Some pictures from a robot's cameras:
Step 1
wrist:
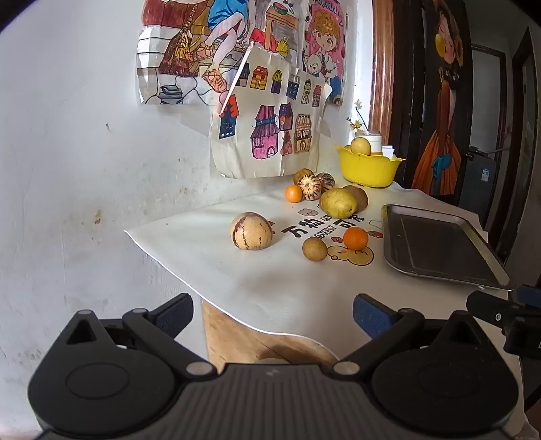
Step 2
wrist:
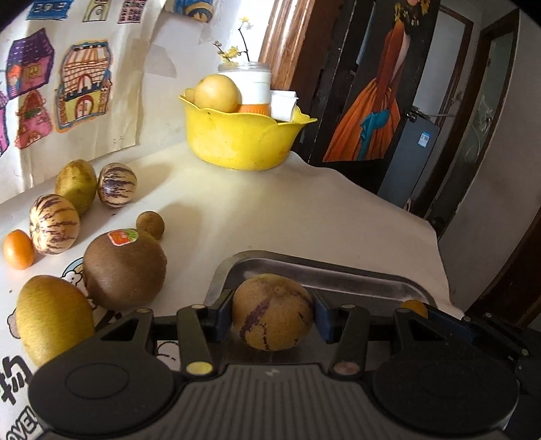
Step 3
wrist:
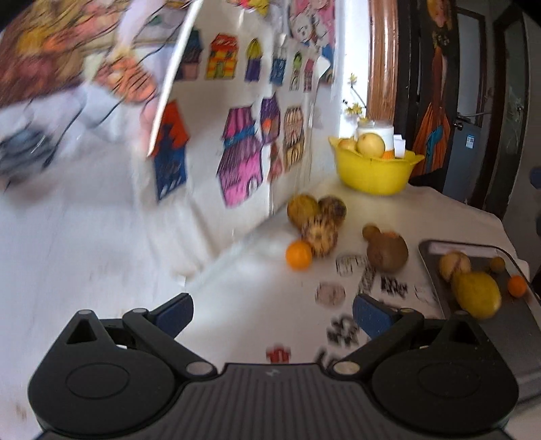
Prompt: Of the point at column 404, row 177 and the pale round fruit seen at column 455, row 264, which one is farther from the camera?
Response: point at column 404, row 177

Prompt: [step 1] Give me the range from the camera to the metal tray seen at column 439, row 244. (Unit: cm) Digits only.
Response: 35.3

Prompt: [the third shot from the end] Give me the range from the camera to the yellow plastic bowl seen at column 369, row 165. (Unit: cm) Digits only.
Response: 62.3

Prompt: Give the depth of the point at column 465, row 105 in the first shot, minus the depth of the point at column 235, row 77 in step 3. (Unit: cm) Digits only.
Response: 80.8

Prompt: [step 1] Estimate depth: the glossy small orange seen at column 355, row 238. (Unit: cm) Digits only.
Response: 31.5

